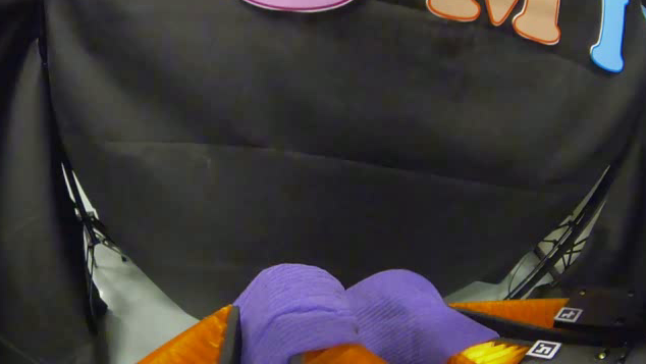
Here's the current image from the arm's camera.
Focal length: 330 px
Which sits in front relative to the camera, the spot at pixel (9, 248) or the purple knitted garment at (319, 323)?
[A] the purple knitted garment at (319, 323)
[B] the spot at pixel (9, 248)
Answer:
A
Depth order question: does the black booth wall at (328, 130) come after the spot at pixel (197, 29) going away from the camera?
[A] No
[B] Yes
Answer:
B
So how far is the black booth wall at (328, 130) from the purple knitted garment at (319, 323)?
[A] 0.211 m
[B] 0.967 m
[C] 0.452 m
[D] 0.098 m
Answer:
C
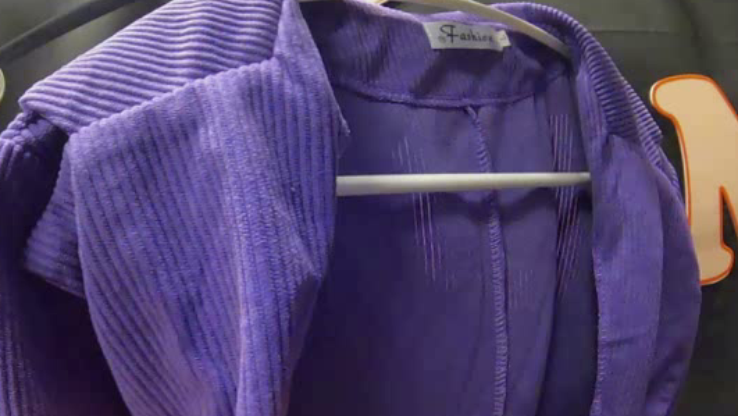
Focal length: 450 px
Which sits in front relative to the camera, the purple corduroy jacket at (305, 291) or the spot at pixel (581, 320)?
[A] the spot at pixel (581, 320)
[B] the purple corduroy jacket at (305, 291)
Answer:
B
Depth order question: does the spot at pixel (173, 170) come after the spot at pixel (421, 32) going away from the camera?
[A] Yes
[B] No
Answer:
B
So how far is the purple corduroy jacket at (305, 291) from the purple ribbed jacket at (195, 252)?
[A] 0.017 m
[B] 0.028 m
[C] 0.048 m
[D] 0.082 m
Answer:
B
